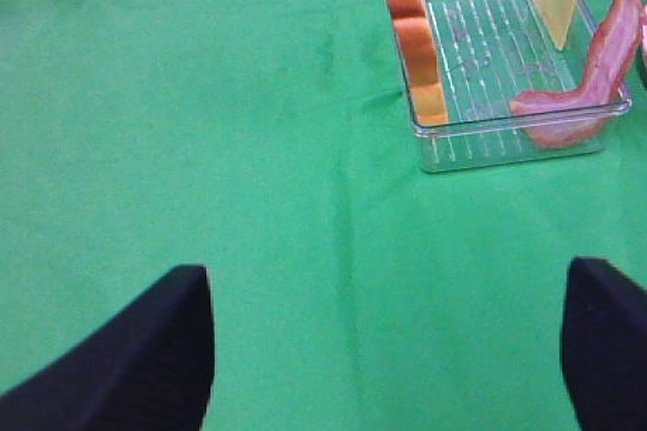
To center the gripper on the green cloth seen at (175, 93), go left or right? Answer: left
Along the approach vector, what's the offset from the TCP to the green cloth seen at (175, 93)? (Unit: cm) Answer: 37.9 centimetres
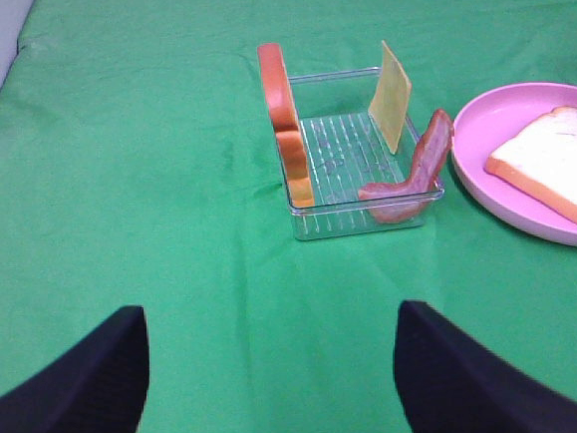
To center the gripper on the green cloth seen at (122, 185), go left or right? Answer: left
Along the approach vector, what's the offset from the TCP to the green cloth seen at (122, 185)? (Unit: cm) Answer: 37.8 centimetres
